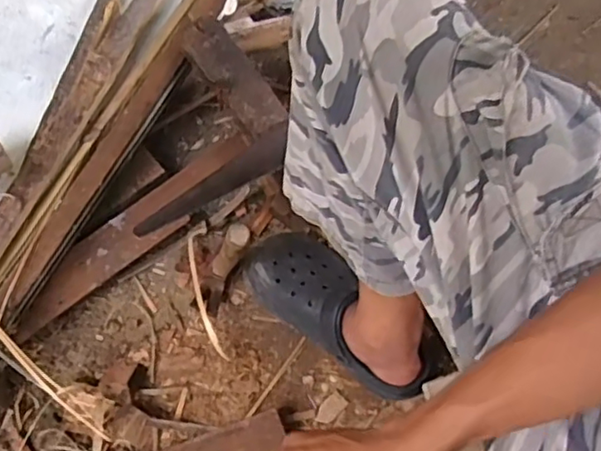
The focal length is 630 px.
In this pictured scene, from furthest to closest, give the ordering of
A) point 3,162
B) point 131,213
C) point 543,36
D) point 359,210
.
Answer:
point 543,36 > point 131,213 > point 3,162 > point 359,210

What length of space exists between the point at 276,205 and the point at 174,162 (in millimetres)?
168

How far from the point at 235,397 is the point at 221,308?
0.12 meters

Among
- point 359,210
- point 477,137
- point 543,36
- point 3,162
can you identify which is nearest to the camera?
point 477,137

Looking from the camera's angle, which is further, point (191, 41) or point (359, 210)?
point (191, 41)

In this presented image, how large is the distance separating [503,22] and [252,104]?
50.5 cm

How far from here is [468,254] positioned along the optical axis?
492 mm

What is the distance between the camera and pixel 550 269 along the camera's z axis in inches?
18.85

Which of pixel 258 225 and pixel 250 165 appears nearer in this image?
pixel 250 165

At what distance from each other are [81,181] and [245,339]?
11.77 inches

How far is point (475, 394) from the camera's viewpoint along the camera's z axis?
442 mm

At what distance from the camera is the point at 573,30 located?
3.546 feet

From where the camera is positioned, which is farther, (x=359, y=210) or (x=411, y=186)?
(x=359, y=210)

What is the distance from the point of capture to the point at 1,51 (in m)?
0.84

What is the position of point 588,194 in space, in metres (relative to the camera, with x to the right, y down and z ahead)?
(0.206, -0.021, 0.478)

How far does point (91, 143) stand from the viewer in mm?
821

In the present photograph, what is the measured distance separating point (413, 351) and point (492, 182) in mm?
330

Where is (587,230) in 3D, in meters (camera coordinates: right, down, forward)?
(0.205, 0.004, 0.477)

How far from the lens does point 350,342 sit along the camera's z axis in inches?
29.96

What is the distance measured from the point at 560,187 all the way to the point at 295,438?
0.887ft

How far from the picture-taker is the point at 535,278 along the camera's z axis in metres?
0.48

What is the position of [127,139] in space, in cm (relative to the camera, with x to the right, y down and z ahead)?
(-22.3, -11.0, 79.7)

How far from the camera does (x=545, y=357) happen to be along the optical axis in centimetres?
43.5
